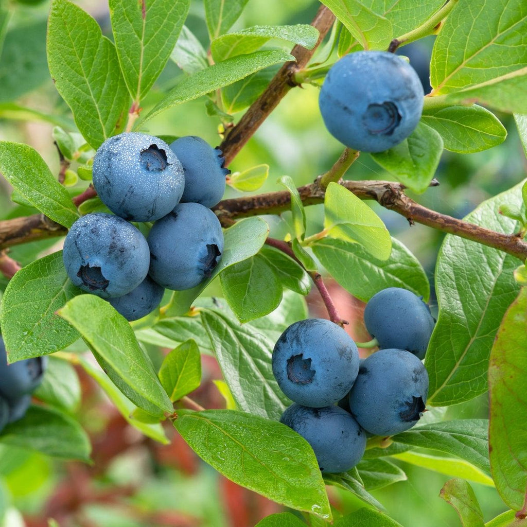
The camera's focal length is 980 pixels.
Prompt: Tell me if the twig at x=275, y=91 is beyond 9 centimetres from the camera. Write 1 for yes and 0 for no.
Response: 1

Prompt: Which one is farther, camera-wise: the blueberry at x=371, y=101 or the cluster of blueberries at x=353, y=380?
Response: the cluster of blueberries

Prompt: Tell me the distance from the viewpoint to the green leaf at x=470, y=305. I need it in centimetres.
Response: 17.6 centimetres

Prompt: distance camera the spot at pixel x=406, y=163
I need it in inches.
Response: 5.6 inches

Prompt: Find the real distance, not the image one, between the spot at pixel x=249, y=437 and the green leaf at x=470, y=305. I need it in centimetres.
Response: 5.0 centimetres

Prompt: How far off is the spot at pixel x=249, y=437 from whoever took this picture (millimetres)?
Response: 154 millimetres

